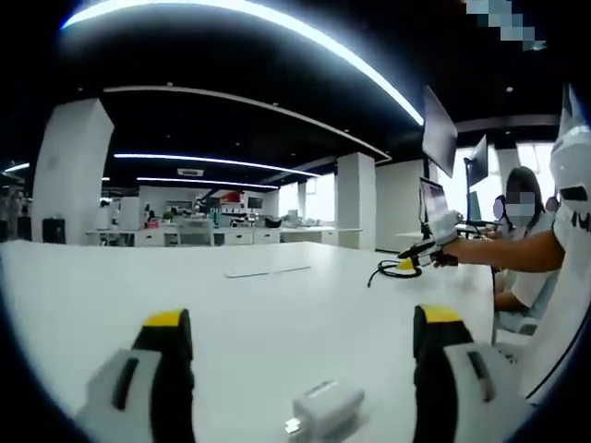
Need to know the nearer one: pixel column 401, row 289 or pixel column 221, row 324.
pixel column 221, row 324

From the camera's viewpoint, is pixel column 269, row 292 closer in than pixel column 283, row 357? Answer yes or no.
no

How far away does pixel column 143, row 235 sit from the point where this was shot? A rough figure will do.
approx. 69 in

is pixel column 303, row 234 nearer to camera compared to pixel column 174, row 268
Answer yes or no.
no

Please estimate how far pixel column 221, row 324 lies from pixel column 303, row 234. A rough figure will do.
approx. 130 in

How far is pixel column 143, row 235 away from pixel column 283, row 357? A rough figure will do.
approx. 95 in

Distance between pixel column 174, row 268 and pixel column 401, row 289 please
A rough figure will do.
approx. 27 in

